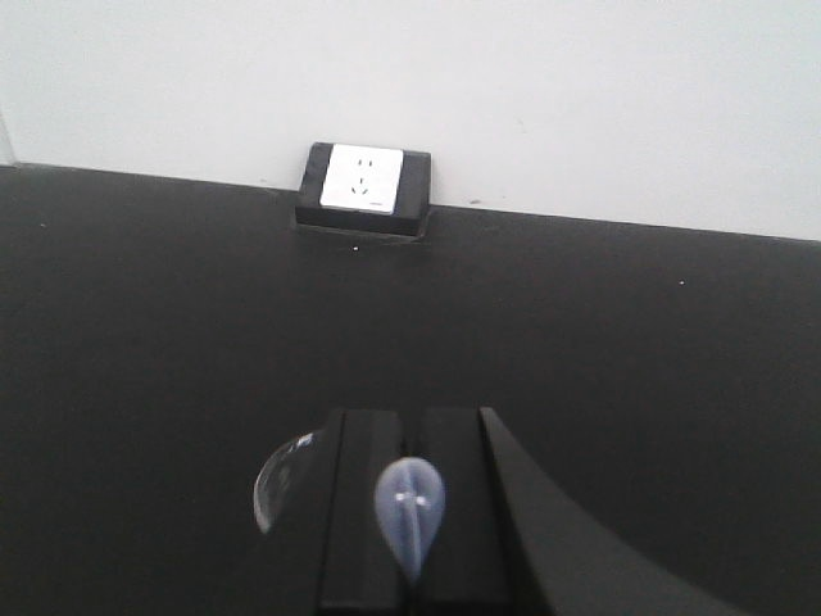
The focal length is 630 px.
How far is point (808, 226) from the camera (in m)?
0.72
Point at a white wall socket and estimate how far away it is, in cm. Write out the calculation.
Location: (363, 173)
Edges: (325, 173), (398, 182)
Size in pixels = √((398 − 325)² + (182 − 173)²) = 74 px
Actual size ≈ 8.5 cm
Depth = focal length × actual size / size in pixels = 630 × 8.5 / 74 = 72.4 cm
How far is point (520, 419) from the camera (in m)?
0.47
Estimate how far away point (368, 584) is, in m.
0.07
